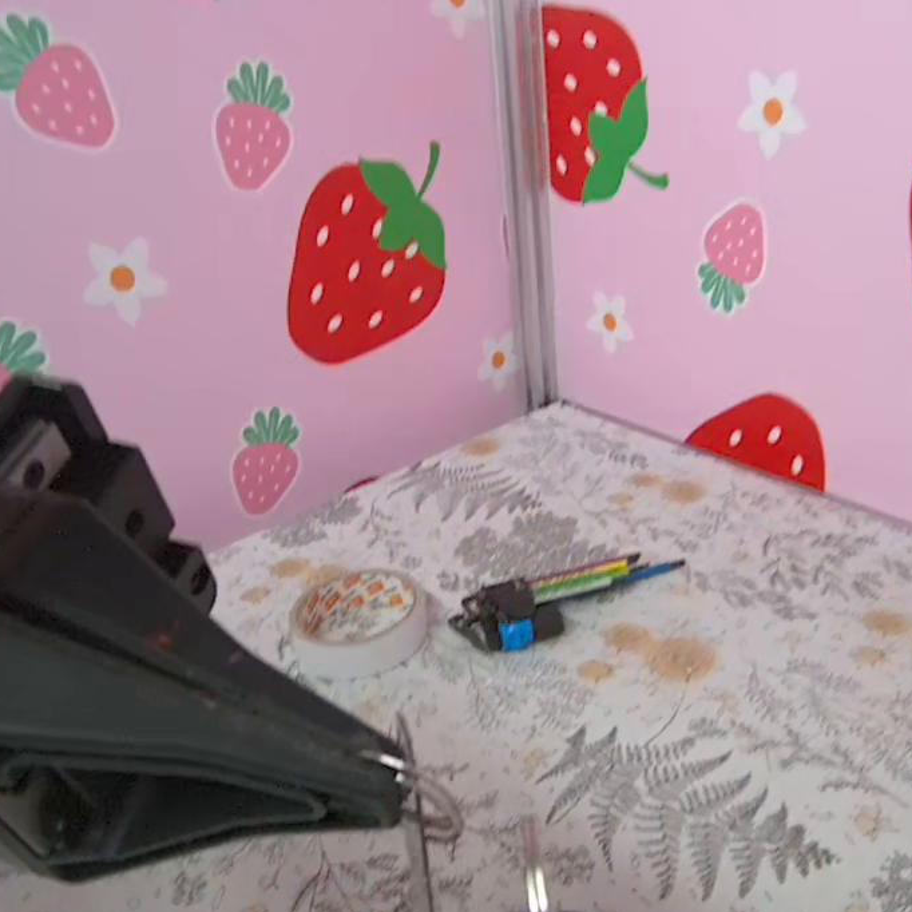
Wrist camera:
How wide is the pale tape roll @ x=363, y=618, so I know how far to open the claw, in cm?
9.1

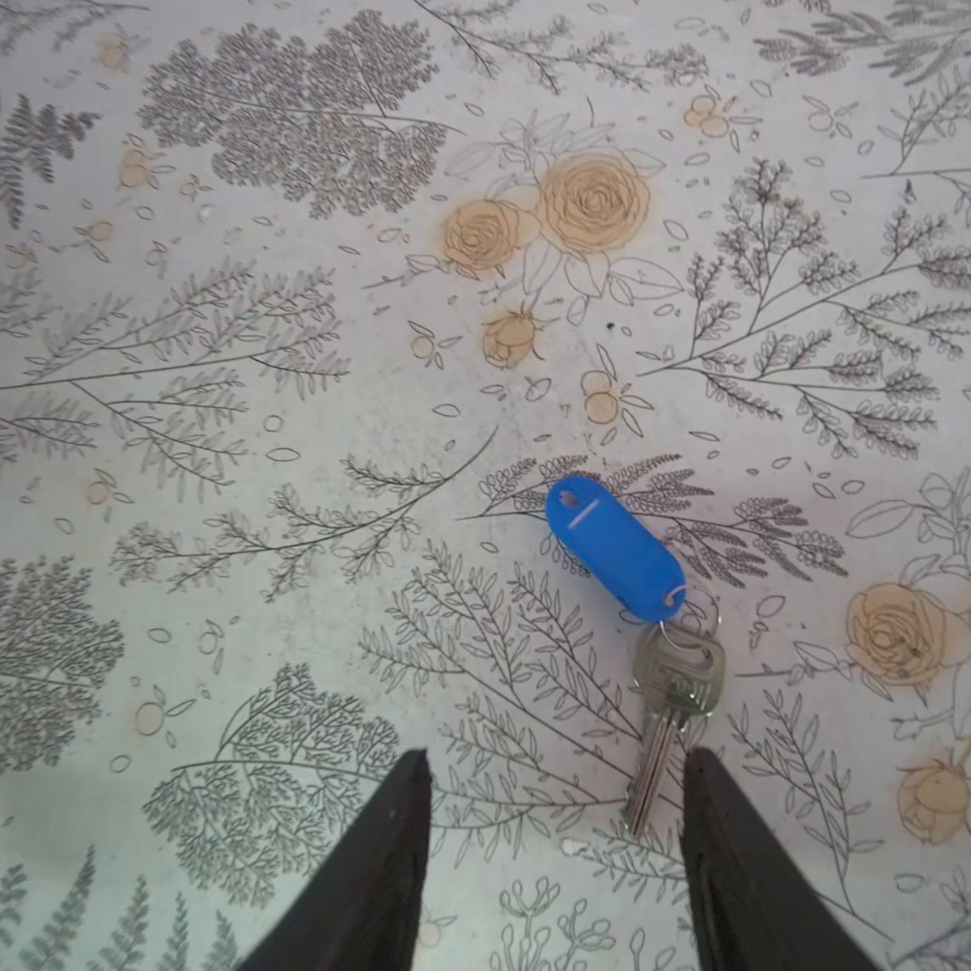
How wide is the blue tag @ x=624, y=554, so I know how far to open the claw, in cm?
1.9

